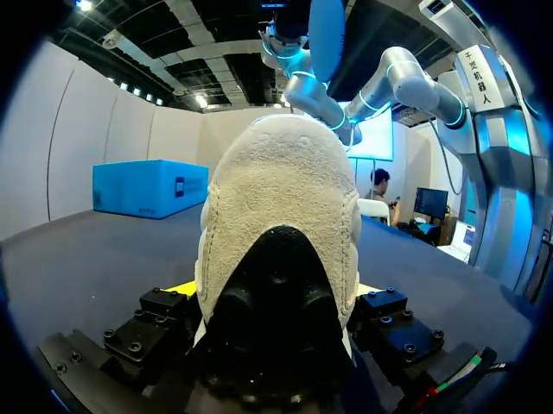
### From this vantage point, how far off is the surface at x=155, y=101? I need it in m.
4.06 m

### Is it the surface at x=199, y=67 or the surface at x=373, y=223 that's closer to the camera?
the surface at x=373, y=223

### Is the surface at x=254, y=84 nearer to the camera than the surface at x=141, y=227, or the other way round?
the surface at x=141, y=227

### How far off is the surface at x=245, y=74 from whoever took this picture? I need it in m.
4.17 m

### How far away from the viewer does the surface at x=326, y=293 sit? I need it in m.
0.06 m

### Next, the distance between the surface at x=199, y=67 and the surface at x=155, y=101. I need it in m.
1.75 m

### What's the spatial distance between the surface at x=245, y=74 and the surface at x=326, y=293? I need it in m.
5.80 m

